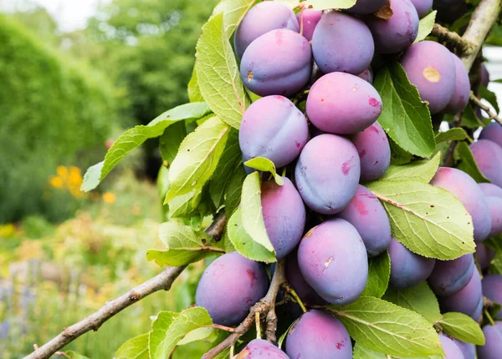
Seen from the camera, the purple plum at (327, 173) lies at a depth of 41 cm.
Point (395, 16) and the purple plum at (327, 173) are 12 cm apart.
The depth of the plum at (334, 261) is 41 cm.
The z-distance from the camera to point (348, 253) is 41 cm.
